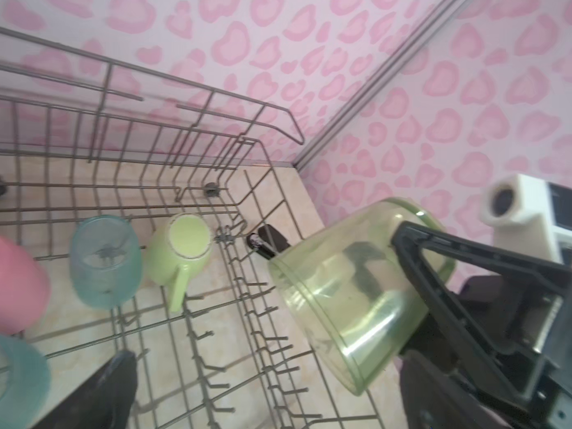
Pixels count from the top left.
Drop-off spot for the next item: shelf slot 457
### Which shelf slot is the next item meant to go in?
The next item should go in shelf slot 457.

### Determine whether the point at <568, 426> or the point at <298, 193> is closer to the camera.
Should be the point at <568, 426>.

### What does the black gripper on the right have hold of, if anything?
It is holding a see-through, greenish cup.

### Distance of the light-green handled mug at <180, 248> from camera < 770 mm?
yes

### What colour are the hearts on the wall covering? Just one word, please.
Pink

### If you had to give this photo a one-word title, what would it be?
Drying

### How far from the camera would you say the translucent green plastic tumbler at <343, 304> is?
The depth is 136 mm.

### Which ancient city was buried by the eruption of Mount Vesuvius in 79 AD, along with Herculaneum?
Pompeii, in Italy

### Depth order question: does the point at <219, 54> come after the teal plastic tumbler at <106, 262> going away from the camera?
yes

